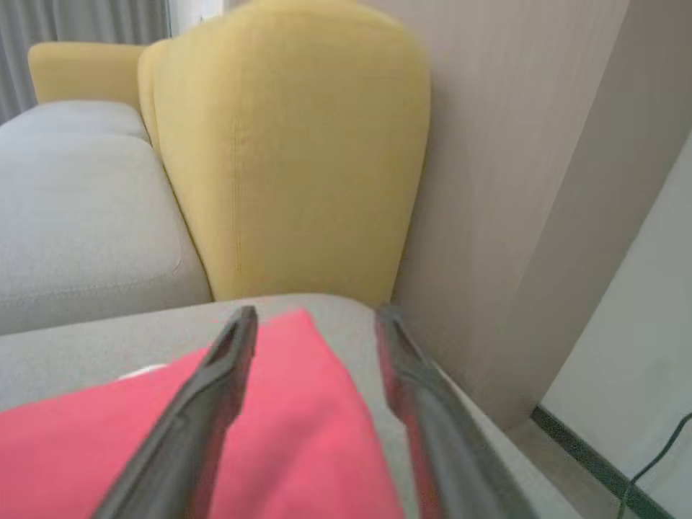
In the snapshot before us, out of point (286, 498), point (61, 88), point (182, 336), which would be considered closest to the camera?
point (286, 498)

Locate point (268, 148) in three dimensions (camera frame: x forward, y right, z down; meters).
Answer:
(0.412, -0.089, -0.127)

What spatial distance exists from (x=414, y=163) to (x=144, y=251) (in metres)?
0.41

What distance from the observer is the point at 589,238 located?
1.590ft

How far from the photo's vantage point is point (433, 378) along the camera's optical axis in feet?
0.27

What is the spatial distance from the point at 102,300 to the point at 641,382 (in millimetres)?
789

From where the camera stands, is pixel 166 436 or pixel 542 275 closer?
pixel 166 436

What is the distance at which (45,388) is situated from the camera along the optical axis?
22.8cm

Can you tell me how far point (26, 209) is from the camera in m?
0.53

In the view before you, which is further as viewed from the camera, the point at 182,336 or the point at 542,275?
the point at 542,275

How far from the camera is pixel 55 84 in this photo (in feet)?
6.58

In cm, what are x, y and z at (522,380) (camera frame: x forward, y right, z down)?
(60.3, 29.2, 20.3)

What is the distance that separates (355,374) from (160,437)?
0.26m

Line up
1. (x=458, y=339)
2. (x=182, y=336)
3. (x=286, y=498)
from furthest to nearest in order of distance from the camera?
(x=458, y=339) > (x=182, y=336) > (x=286, y=498)

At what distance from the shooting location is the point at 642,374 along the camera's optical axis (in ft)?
1.83

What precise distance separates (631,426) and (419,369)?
2.309 ft

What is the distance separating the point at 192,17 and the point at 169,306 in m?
2.19

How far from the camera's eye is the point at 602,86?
36.4 centimetres

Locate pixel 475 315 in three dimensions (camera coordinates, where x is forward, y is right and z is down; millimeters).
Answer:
(514, 181, 79)

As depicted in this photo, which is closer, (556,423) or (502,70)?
(502,70)

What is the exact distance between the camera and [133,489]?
51 mm

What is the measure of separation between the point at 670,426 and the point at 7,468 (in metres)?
0.76

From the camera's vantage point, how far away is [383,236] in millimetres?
548
